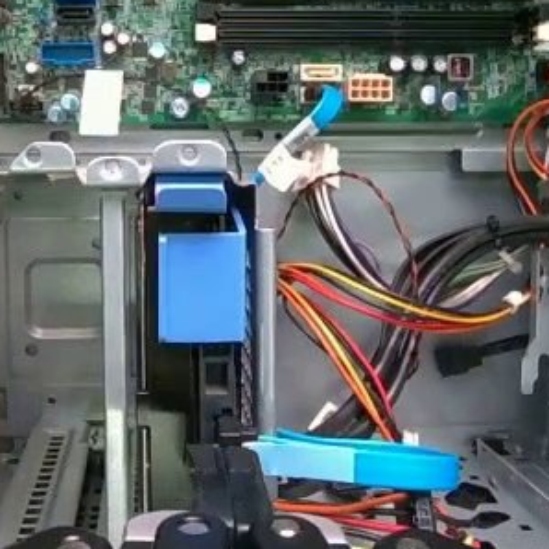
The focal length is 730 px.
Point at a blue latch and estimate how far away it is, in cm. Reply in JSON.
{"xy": [299, 455], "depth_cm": 18.9}
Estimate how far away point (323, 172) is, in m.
0.311
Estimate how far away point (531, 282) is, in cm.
27.8
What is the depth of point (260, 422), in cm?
18.5
